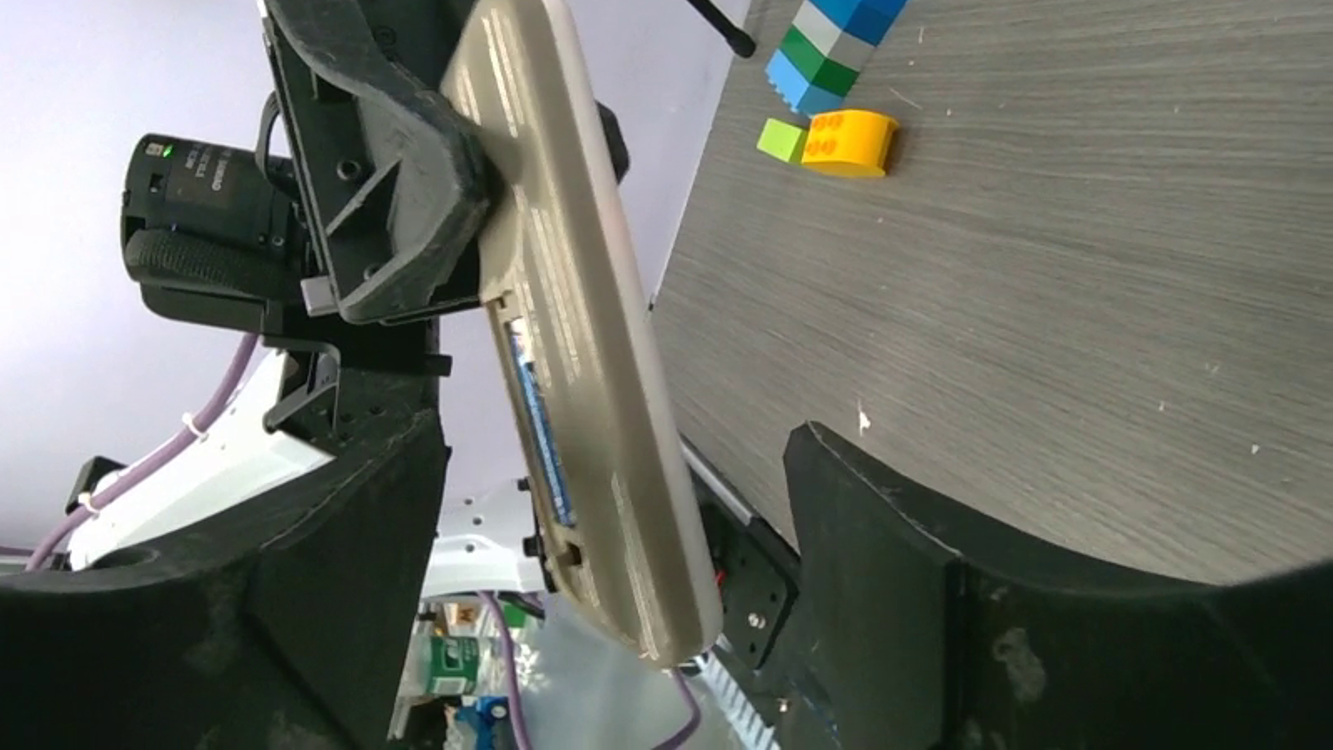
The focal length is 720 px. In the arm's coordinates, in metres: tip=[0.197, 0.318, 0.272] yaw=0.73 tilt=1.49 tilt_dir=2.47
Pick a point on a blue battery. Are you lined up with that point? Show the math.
Blue battery: pixel (538, 425)
Going straight down, the gripper lands at: (614, 433)
Offset right in the image ≈ -0.004 m
Offset up in the image ≈ 0.001 m
Image right, in the arm's axes = (cos(yaw), sin(yaw)) = (cos(0.73), sin(0.73)) = (0.745, 0.667)
Image up, in the arm's axes = (-sin(yaw), cos(yaw)) = (-0.667, 0.745)
Move = offset right · image right + offset up · image up = -0.004 · (0.745, 0.667) + 0.001 · (-0.667, 0.745) = (-0.004, -0.002) m
Goal = tip + move = (0.197, 0.318) + (-0.004, -0.002) = (0.193, 0.316) m
Distance to move = √((-0.004)² + (-0.002)²) = 0.004 m
Lined up (within 0.02 m)? 0.004 < 0.02, so yes
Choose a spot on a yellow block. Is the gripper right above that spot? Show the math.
Yellow block: pixel (849, 141)
Going straight down, the gripper lands at: (614, 433)
Offset right in the image ≈ -0.104 m, after correcting for the viewing angle (in raw pixels, the point is right of the landing spot)
Offset up in the image ≈ 0.269 m
Image right, in the arm's axes = (cos(yaw), sin(yaw)) = (cos(0.73), sin(0.73)) = (0.745, 0.667)
Image up, in the arm's axes = (-sin(yaw), cos(yaw)) = (-0.667, 0.745)
Move = offset right · image right + offset up · image up = -0.104 · (0.745, 0.667) + 0.269 · (-0.667, 0.745) = (-0.257, 0.131) m
Goal = tip + move = (0.197, 0.318) + (-0.257, 0.131) = (-0.060, 0.449) m
Distance to move = √((-0.257)² + 0.131²) = 0.288 m
Lined up (within 0.02 m)? 0.288 ≥ 0.02, so no
